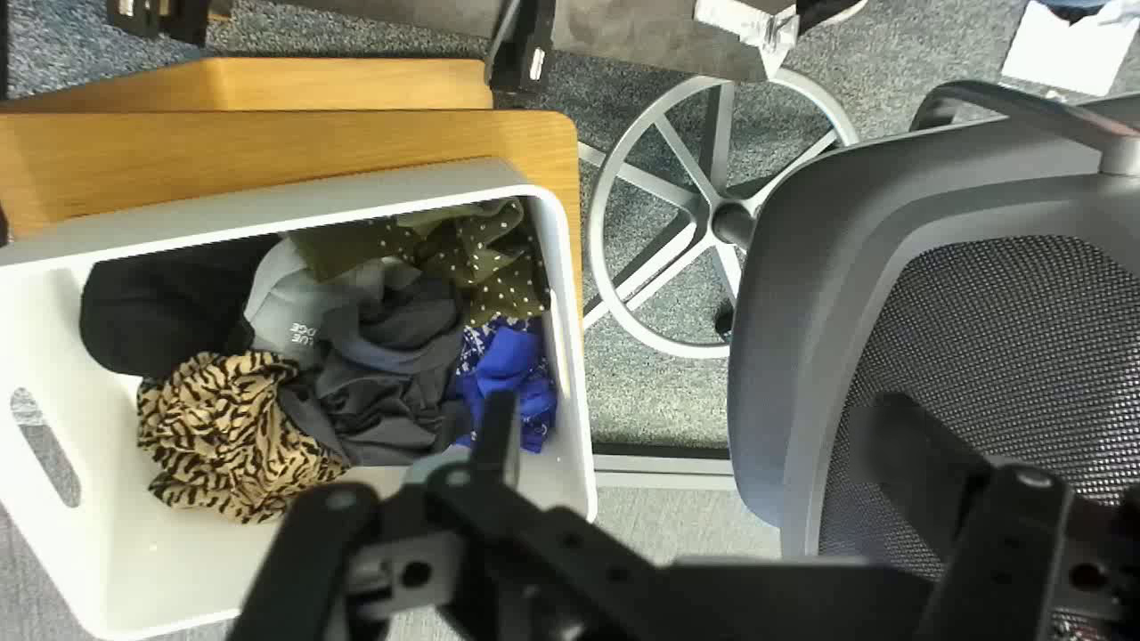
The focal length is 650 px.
Operator: need width of the dark grey garment at x=366, y=403
Give it in centimetres. Just the number.
Robot: 13
Operator: Now find how far the dark grey garment at x=366, y=403 is from the blue cloth at x=500, y=357. Give it in centimetres. Just the number.
Robot: 12
